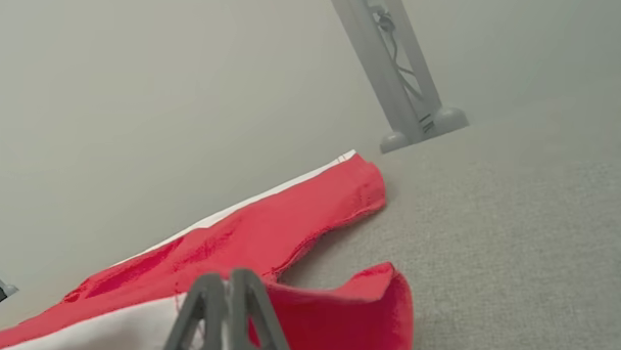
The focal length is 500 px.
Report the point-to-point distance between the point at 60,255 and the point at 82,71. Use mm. In the real scene, the point at 60,255 and the point at 82,71 are separated by 427 millimeters, point to point.
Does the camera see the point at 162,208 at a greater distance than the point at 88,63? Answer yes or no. yes
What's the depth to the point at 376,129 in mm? The photo places the point at 376,129 at a depth of 735 millimeters.
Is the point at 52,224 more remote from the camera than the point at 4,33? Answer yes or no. yes
